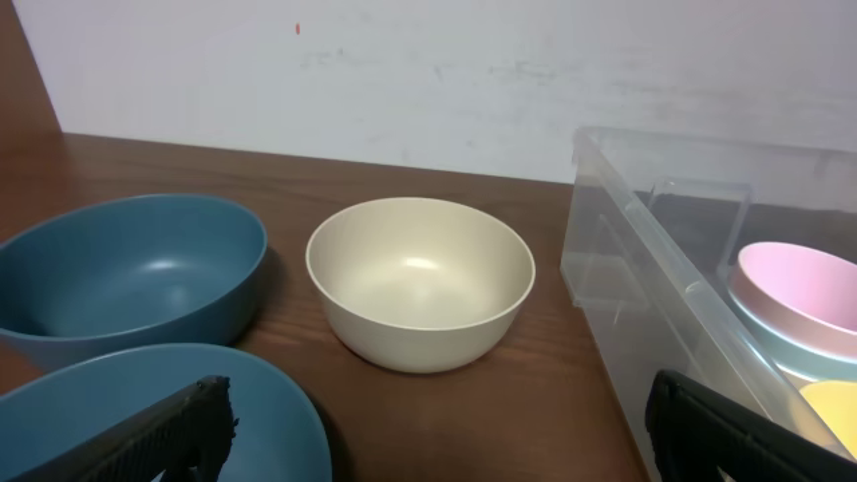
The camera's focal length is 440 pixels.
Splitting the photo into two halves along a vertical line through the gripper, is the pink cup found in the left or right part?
right

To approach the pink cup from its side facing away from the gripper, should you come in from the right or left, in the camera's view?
right

